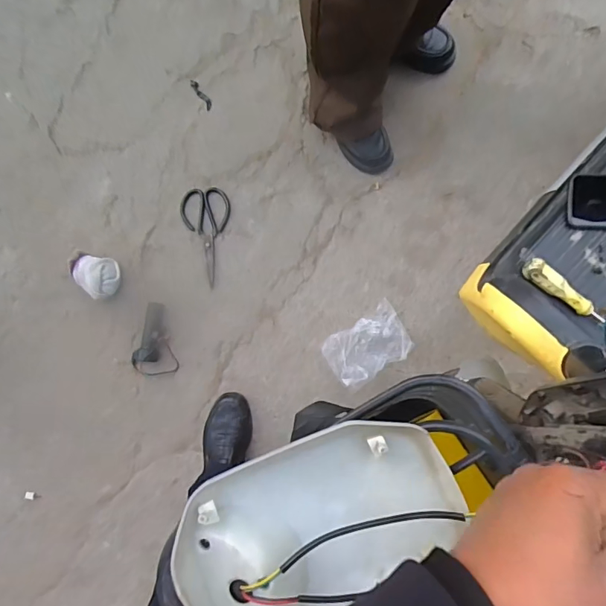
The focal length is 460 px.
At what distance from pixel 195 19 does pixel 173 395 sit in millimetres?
854

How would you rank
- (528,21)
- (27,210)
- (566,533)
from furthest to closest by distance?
1. (27,210)
2. (528,21)
3. (566,533)

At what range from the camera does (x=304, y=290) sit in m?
1.021

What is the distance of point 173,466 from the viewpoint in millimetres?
1009

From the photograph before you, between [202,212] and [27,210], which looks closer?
[202,212]

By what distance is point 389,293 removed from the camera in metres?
0.998

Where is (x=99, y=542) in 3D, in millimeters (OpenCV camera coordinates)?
(-465, 546, 1045)

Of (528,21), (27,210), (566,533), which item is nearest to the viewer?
(566,533)

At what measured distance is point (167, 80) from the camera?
106.4cm

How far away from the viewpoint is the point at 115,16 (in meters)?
1.080

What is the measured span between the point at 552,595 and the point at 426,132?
95.1 centimetres

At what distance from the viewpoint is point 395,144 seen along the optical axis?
39.66 inches

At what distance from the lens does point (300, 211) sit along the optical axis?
102.4 cm

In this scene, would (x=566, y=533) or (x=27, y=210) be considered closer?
(x=566, y=533)

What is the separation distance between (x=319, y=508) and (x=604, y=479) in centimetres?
23.1

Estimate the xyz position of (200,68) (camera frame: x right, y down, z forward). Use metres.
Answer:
(-0.236, -0.542, 1.058)

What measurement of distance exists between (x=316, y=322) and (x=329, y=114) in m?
0.432

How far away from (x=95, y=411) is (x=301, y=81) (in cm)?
87.4

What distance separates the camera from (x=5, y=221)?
43.54 inches

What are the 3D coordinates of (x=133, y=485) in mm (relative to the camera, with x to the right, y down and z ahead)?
(-383, 412, 1036)

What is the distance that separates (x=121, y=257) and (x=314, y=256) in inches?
17.55

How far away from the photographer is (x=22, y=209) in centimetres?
114.1

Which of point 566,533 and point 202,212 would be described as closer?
point 566,533
